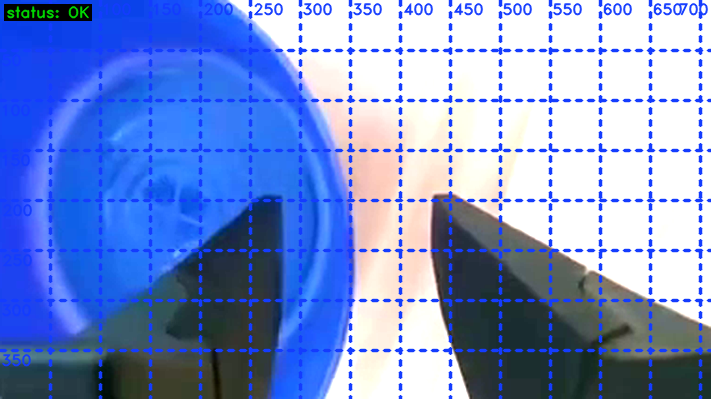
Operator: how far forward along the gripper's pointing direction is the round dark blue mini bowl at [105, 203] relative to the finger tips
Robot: 5 cm ahead.
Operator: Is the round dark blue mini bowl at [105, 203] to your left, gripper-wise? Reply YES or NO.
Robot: YES.
